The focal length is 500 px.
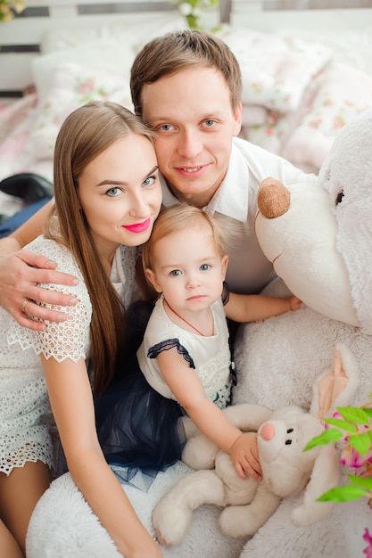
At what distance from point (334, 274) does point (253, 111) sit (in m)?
1.27

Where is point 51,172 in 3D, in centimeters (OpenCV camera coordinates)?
(-53, -42, 198)

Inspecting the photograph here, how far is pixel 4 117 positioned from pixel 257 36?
1.28 meters

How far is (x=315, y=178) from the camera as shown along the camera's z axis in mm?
1092

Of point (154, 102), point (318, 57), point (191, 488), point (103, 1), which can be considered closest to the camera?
point (191, 488)

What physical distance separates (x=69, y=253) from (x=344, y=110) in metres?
1.31

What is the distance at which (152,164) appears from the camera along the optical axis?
0.99 m

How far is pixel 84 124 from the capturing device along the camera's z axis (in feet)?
3.09

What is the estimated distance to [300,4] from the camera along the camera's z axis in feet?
7.33

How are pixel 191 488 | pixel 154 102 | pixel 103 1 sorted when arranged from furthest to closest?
pixel 103 1 → pixel 154 102 → pixel 191 488

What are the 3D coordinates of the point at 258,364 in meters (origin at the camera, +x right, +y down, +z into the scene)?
(0.15, 0.17, 1.02)

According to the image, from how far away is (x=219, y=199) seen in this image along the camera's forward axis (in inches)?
45.8

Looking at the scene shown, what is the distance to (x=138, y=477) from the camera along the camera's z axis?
0.93 m

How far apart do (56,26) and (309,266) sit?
226 centimetres

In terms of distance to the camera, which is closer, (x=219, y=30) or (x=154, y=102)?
(x=154, y=102)

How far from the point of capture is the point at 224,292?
112 centimetres

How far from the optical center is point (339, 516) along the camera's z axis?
0.75 meters

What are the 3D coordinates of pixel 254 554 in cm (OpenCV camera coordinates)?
(11, 44, 80)

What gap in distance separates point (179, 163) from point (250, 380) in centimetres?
48

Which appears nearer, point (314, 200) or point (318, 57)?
point (314, 200)

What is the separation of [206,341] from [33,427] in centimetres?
45

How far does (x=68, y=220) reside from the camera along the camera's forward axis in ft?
3.26

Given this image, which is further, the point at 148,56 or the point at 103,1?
the point at 103,1
